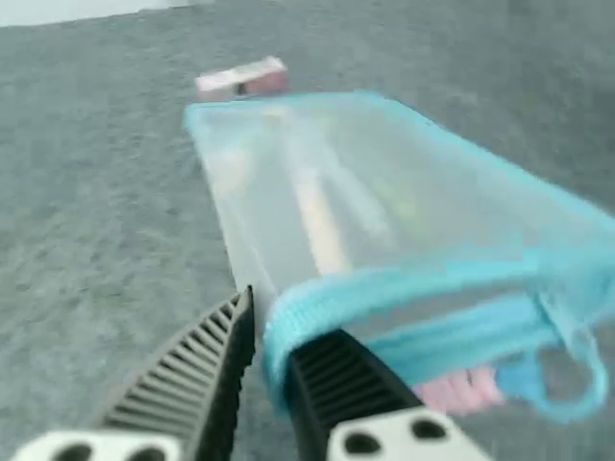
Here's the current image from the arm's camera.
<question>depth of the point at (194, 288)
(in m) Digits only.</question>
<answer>0.200</answer>
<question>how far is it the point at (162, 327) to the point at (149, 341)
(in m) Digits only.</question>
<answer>0.008</answer>
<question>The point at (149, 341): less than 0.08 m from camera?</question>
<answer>No.</answer>
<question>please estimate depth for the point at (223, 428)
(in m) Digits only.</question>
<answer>0.091</answer>
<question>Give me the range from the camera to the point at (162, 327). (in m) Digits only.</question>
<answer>0.191</answer>
